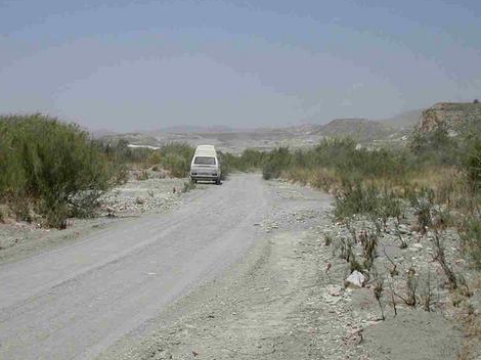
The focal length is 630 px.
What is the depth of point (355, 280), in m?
9.945
